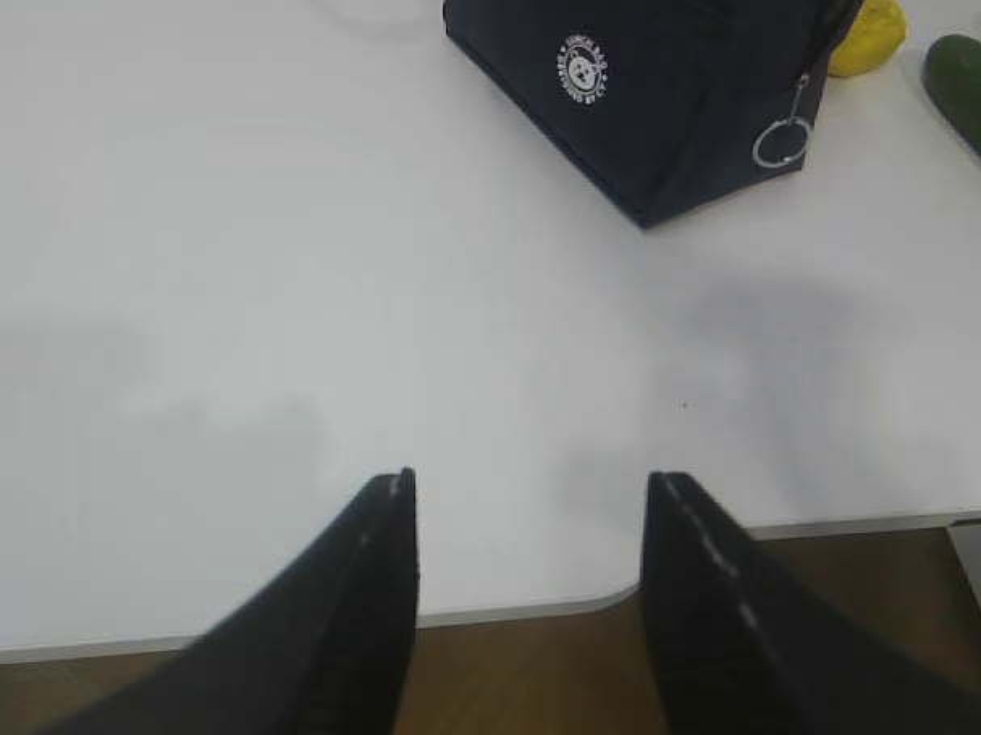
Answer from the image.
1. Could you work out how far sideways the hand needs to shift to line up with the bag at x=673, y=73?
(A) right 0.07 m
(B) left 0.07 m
A
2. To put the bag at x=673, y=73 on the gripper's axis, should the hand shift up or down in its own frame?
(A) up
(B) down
A
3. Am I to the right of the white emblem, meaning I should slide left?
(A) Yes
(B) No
B
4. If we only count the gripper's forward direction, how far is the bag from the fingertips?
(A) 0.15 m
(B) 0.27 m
B
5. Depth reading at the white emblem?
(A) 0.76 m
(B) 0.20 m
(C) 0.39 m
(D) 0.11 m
C
